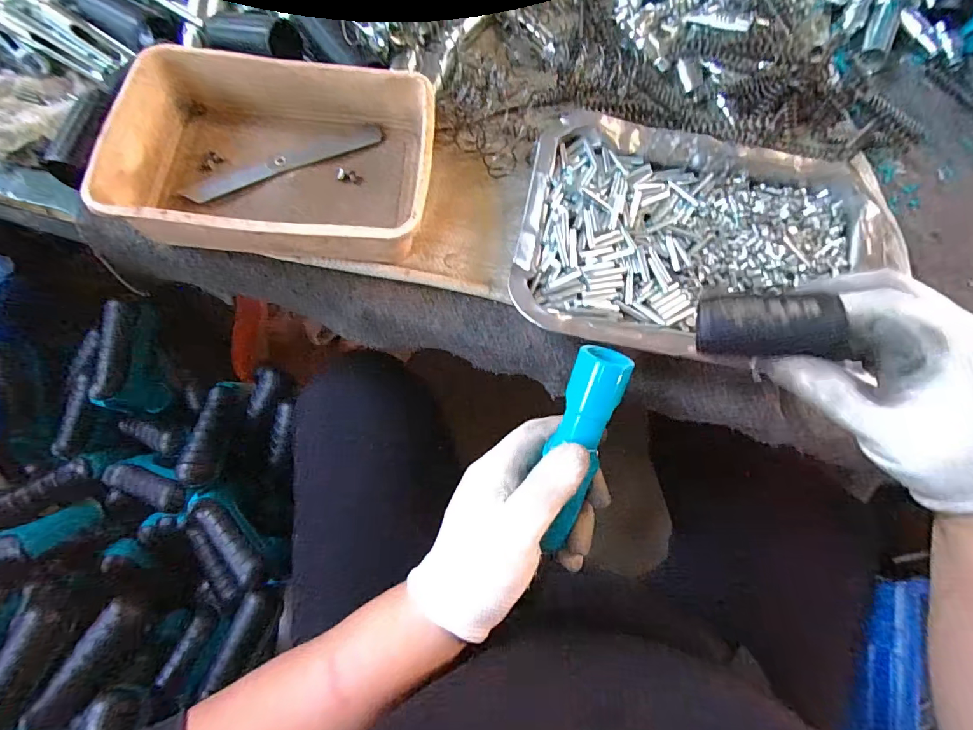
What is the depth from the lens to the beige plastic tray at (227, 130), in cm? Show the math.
Edges: (95, 141), (429, 179)
True span across the view ≈ 23.4 cm
Span in pixels = √((429 - 95)² + (179 - 141)²) = 336 px
Focal length ≈ 440 px
Distance = focal length · true span / span in pixels = 440 · 23.4 / 336 = 30.6 cm
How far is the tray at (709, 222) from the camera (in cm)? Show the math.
Edges: (526, 206), (910, 272)
True span across the view ≈ 27.7 cm
Span in pixels = √((910 - 526)² + (272 - 206)²) = 390 px
Distance = focal length · true span / span in pixels = 440 · 27.7 / 390 = 31.3 cm
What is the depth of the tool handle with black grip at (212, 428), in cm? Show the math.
Edges: (239, 383), (190, 487)
True span across the view ≈ 12.0 cm
Span in pixels = √((239 - 190)² + (487 - 383)²) = 115 px
Distance = focal length · true span / span in pixels = 440 · 12.0 / 115 = 45.9 cm
